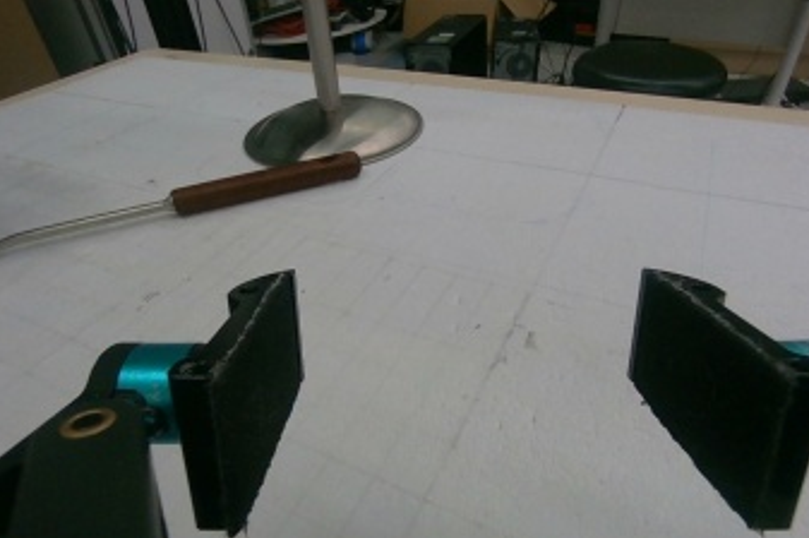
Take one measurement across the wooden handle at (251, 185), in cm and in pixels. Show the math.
Real size ≈ 12.3 cm
Edge pixels: (174, 203), (359, 162)
Size in pixels = √((359 − 174)² + (203 − 162)²) = 189 px
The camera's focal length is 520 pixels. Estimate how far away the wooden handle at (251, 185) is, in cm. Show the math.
Depth = focal length × real size ÷ size in pixels = 520 × 12.3 ÷ 189 = 33.8 cm
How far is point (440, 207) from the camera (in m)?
0.331
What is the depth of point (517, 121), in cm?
42.6
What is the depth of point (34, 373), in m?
0.242
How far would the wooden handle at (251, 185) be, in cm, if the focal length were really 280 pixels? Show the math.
Depth = focal length × real size ÷ size in pixels = 280 × 12.3 ÷ 189 = 18.2 cm
